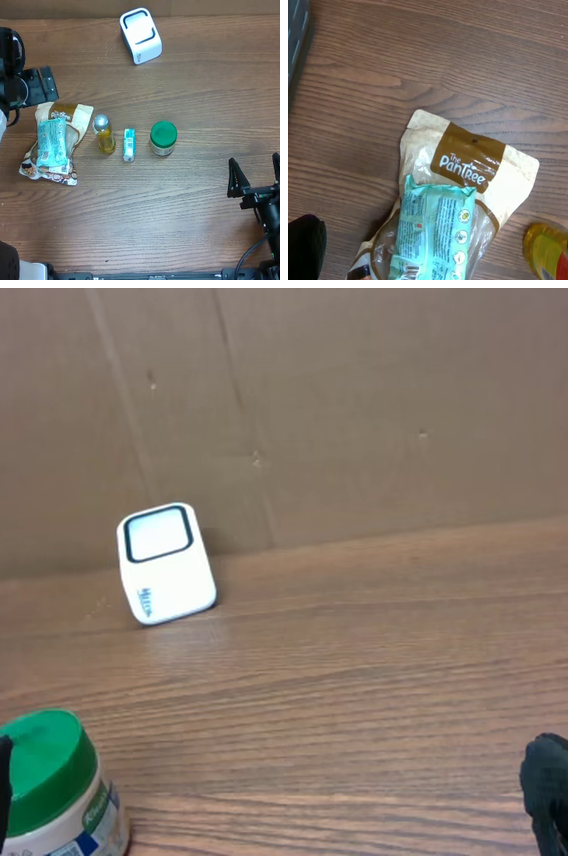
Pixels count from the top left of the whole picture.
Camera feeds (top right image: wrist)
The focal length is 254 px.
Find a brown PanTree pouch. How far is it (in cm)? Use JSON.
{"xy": [460, 156], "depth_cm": 26.9}
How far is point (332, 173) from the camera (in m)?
0.296
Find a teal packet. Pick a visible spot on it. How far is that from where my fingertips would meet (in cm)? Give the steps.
Where the fingertips would meet: at (440, 230), depth ≈ 9.5 cm
Teal packet: at (436, 228), depth ≈ 23.8 cm
Ahead = object depth - fingertip depth = 23.8 - 9.5 = 14.3 cm
Right of the fingertips ≈ -0.5 cm
Down from the fingertips ≈ 4.9 cm
Straight-line distance = √(ahead² + right² + down²) = √(14.3² + (-0.5)² + 4.9²) = 15.1 cm
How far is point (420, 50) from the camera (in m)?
0.313
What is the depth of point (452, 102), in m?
0.311
